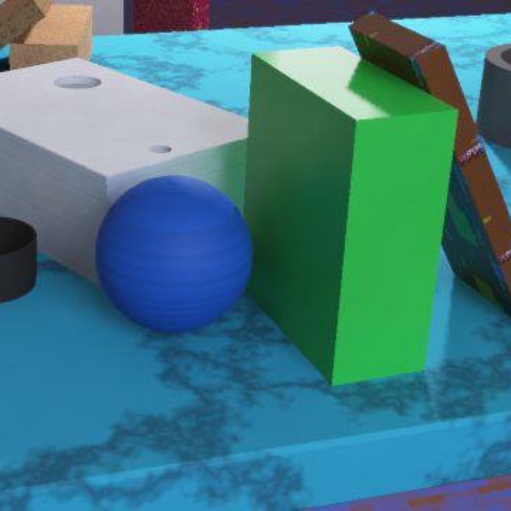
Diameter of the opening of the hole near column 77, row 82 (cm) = 2.7
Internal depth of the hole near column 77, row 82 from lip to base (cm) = 0.5
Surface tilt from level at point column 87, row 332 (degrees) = 0
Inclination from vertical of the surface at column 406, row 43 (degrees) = 61
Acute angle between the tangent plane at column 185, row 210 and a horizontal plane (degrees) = 35
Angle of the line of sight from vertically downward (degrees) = 65
